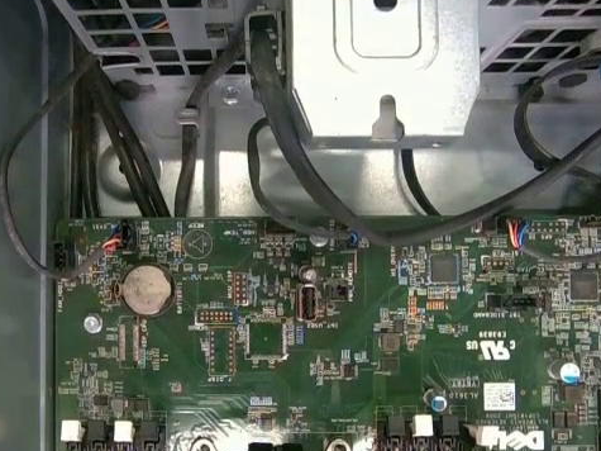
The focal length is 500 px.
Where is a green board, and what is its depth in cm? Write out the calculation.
Pixel: (282, 337)
Edges: (56, 386), (598, 395)
Size in pixels = √((598 − 56)² + (395 − 386)²) = 542 px
Real size ≈ 22.4 cm
Depth = focal length × real size ÷ size in pixels = 500 × 22.4 ÷ 542 = 20.7 cm
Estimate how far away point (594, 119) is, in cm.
22.3
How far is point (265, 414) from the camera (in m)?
0.207
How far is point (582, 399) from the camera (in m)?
0.205
